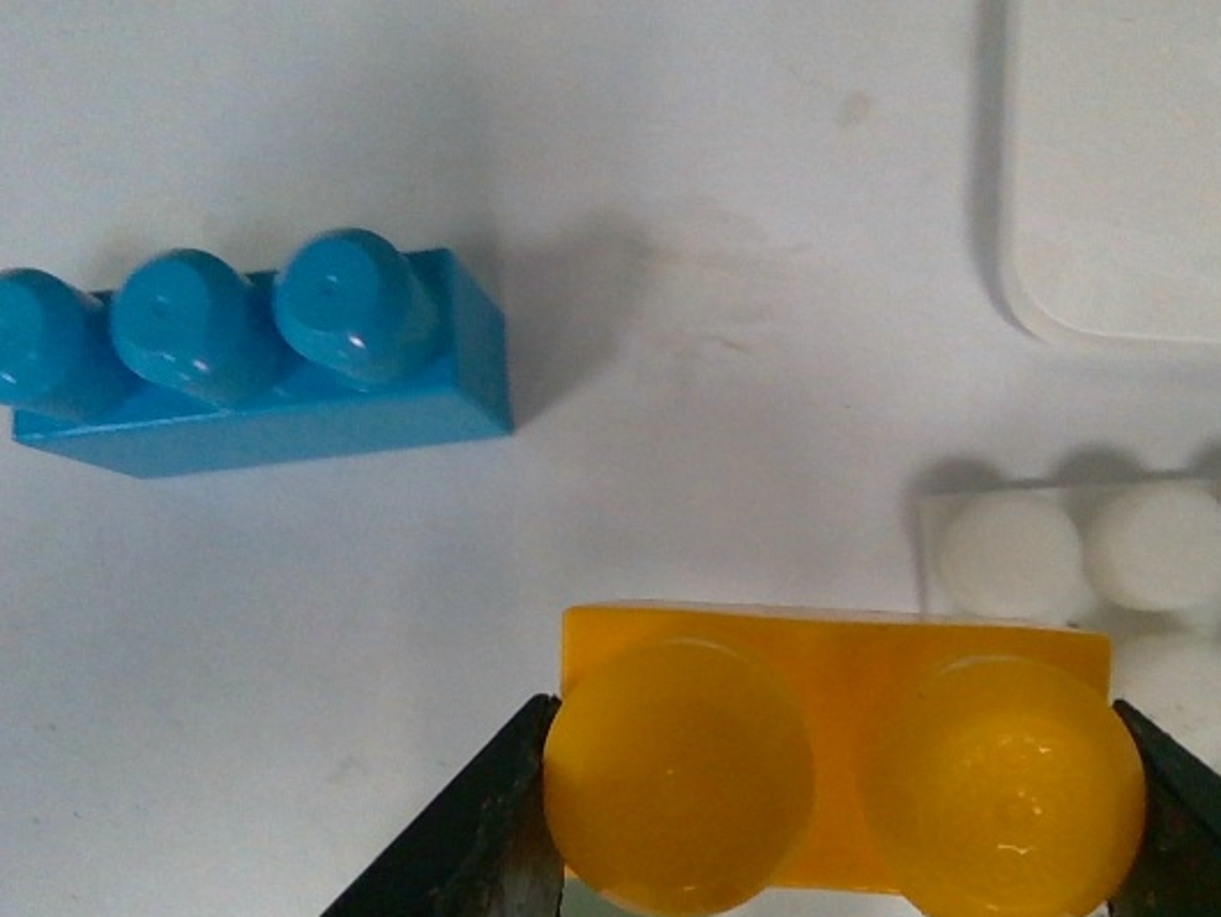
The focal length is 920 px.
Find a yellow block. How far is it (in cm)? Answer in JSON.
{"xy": [950, 766], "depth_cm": 8.5}
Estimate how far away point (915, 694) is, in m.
0.09
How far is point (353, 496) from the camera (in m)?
0.22
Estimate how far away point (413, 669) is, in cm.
21.7
